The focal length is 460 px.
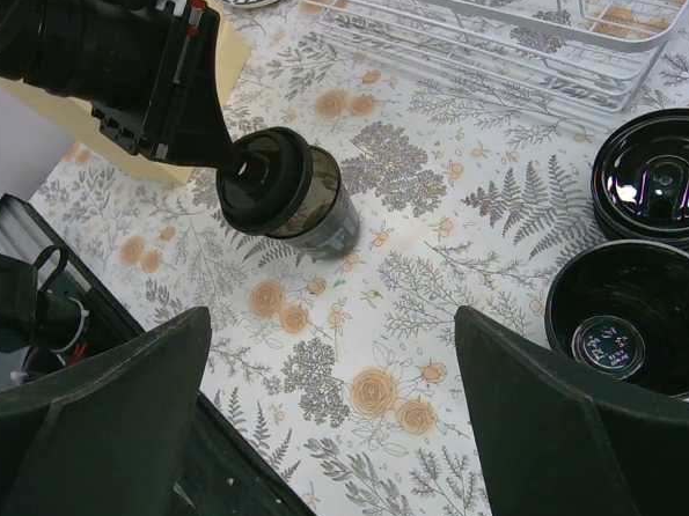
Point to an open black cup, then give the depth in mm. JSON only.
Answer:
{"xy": [630, 315], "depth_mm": 319}

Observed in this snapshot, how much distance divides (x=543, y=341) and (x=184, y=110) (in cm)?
31.3

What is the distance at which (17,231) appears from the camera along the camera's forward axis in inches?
26.30

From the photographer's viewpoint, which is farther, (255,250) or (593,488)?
(255,250)

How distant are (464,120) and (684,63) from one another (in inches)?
7.37

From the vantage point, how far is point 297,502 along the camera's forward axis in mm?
385

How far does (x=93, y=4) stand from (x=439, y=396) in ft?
1.151

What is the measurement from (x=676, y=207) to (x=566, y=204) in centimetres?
9.5

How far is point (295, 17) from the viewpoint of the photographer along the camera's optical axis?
60.7 centimetres

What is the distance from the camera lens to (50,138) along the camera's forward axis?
0.706 meters

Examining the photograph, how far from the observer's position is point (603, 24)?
439 mm

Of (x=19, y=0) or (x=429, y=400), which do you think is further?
(x=429, y=400)

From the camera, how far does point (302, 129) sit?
529mm

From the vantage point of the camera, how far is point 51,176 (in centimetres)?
68.2

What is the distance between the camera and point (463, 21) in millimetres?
503

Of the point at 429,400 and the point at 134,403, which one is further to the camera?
the point at 429,400

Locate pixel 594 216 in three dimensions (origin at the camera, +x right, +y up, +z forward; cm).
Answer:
(20.7, 3.4, 37.8)

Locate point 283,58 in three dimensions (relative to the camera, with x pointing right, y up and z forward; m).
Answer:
(-0.080, 0.259, 0.587)
